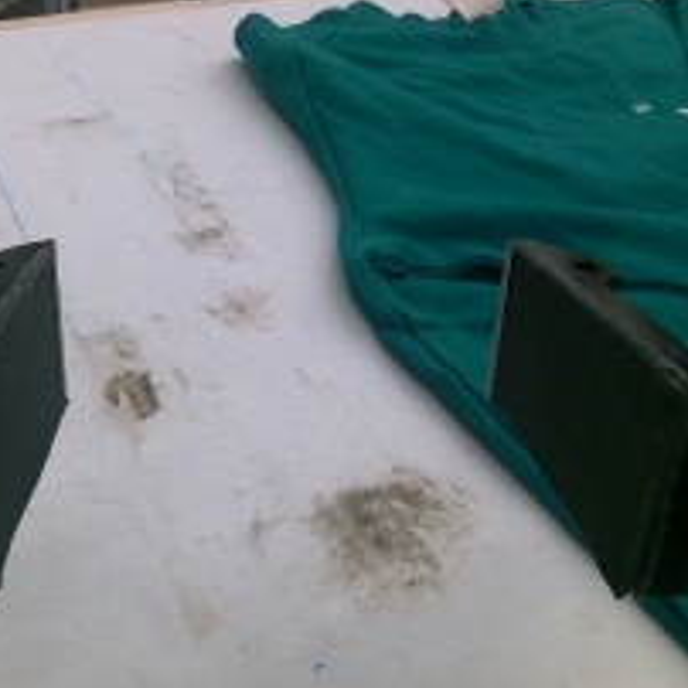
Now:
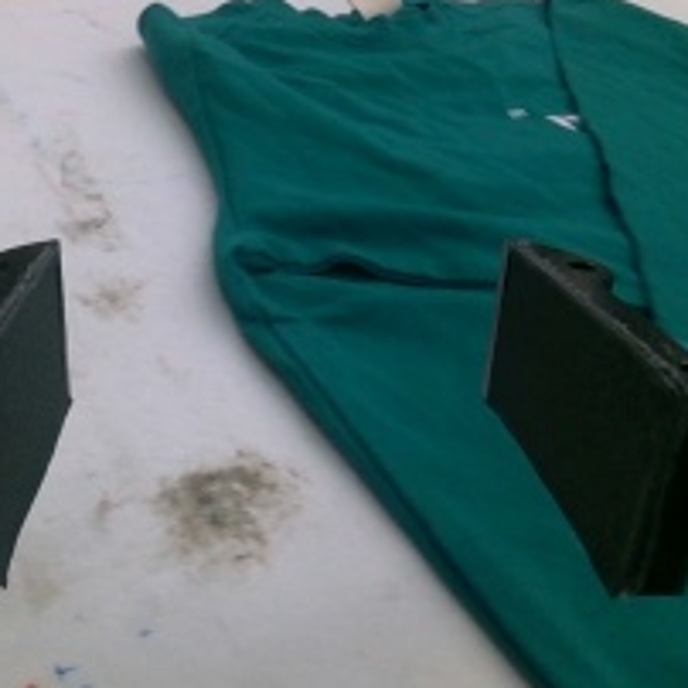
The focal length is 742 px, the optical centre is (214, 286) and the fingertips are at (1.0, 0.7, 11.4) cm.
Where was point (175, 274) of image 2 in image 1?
[302, 282]
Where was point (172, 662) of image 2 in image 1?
out of view
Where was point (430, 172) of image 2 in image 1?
[562, 169]
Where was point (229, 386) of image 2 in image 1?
[376, 397]
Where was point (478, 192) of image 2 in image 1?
[618, 188]
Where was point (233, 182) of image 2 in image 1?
[353, 186]
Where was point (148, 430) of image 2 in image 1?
[294, 445]
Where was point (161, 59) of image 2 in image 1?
[263, 69]
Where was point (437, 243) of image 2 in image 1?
[582, 242]
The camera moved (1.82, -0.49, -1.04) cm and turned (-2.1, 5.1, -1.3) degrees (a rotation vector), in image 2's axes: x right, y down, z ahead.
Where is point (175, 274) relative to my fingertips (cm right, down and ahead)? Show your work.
Match in image 1: (302, 282)
Lens distortion: small
With the camera's turn undone = (302, 282) rotated by (2.1, -5.1, 1.3) degrees = (236, 256)
Shift in x = 236 - 175 = 61 px
Pixels from centre = 236 - 214 = 22 px
Depth = (focal length * move right - pixels from centre * move ahead) / shift = (742 * 1.82 - 22 * (-1.04)) / 61 = (1350.44 - (-22.88)) / 61 = 1373.32 / 61 = 22.5 cm
Right of the camera = (x - centre x) * depth / focal length = (175 - 214) * 22.5 / 742 = -1.2 cm
Down from the camera = (y - centre y) * depth / focal length = (274 - 286) * 22.5 / 742 = -0.4 cm
Offset = (right, down, depth) - fingertips = (-1.2, -0.4, 22.5) - (1.0, 0.7, 11.4) = (-2.2, -1.1, 11.1) cm
Between the fingers? no
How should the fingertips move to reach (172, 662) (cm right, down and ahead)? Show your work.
Match in image 1: out of view, so can't triangulate
Estimated depth ~ 13.6 cm
Right of the camera = (x - centre x) * depth / focal length = (172 - 214) * 13.6 / 742 = -0.8 cm
Down from the camera = (y - centre y) * depth / focal length = (662 - 286) * 13.6 / 742 = 6.9 cm
Offset = (right, down, depth) - fingertips = (-0.8, 6.9, 13.6) - (1.0, 0.7, 11.4) = (-1.8, 6.2, 2.2) cm
Between the fingers? no
